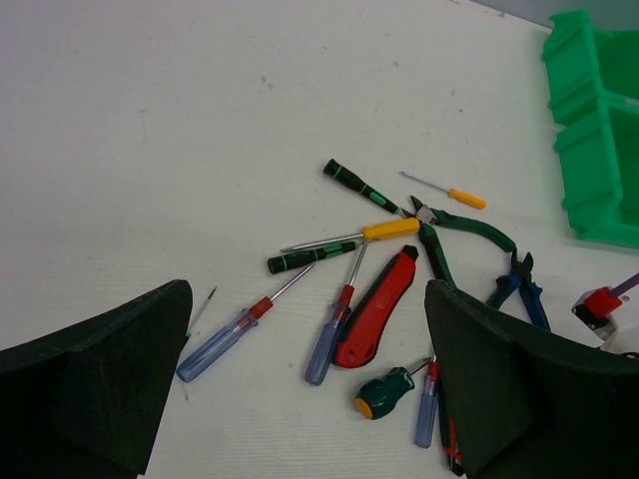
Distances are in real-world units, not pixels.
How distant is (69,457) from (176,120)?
379 millimetres

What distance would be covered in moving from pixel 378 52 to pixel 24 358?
20.81 inches

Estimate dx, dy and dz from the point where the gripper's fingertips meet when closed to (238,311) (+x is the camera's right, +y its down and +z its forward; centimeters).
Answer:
(-7.4, 4.7, 22.1)

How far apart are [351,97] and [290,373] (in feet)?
1.074

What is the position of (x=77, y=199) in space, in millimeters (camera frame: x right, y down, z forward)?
(-225, -42, 355)

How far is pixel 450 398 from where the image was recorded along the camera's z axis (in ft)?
0.400

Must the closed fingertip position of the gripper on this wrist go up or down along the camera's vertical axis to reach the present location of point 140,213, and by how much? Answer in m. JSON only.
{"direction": "up", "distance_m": 0.047}

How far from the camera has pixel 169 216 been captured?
0.375 meters

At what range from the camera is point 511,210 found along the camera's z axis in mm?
504

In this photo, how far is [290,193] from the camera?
0.418 m

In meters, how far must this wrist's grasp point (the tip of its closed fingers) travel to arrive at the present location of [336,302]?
0.248

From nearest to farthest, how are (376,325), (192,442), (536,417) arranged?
(536,417), (192,442), (376,325)

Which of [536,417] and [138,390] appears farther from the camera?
[138,390]

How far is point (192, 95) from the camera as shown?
1.359 ft

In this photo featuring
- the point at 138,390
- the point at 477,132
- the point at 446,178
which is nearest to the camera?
the point at 138,390

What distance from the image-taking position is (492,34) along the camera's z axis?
58.3cm

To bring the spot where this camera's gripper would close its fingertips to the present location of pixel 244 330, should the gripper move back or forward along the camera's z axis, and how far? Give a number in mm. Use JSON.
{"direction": "forward", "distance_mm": 206}

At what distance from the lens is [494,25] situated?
590 millimetres

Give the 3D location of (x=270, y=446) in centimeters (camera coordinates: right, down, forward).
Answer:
(-4.7, 18.2, 34.9)

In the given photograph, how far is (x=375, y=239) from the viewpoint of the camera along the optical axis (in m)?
0.428

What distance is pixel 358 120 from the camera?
0.469m

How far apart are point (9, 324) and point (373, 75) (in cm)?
46.3

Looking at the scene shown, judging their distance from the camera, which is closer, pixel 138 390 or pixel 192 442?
pixel 138 390

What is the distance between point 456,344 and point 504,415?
3.1 centimetres

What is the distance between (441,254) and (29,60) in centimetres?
46.4

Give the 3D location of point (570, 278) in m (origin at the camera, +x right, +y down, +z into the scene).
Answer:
(0.324, 0.044, 0.503)

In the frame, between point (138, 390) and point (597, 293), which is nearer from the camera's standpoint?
point (138, 390)
